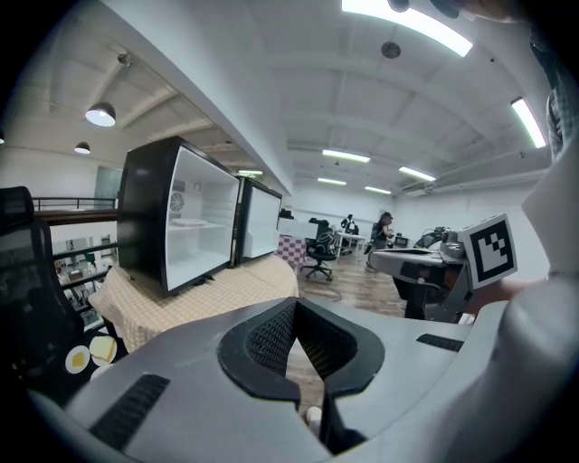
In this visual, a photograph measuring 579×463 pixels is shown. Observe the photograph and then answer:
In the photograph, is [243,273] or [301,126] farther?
[301,126]

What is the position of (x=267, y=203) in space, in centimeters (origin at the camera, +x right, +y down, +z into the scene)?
(-16.8, -17.6, 87.9)

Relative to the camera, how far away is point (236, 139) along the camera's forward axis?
1843 mm

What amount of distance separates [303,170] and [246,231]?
5.368 m

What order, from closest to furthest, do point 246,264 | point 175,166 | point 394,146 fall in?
point 175,166 → point 246,264 → point 394,146

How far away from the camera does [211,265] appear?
0.542m

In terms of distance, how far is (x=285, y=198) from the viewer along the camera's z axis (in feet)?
18.314

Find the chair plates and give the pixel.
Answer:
(78, 359)

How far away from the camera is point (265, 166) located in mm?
3103

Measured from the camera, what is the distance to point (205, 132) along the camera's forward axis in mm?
3162

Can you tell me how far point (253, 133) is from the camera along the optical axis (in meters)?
2.004

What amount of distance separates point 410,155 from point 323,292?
4.506 metres

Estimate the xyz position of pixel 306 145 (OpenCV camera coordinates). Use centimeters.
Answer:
(41.7, -266.3, 389.2)

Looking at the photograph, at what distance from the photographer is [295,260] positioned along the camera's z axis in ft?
6.694

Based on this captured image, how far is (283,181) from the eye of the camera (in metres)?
4.581

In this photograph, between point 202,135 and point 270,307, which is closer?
point 270,307

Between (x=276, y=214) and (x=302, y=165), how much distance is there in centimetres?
488.7

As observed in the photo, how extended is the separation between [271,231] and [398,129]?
12.465 ft
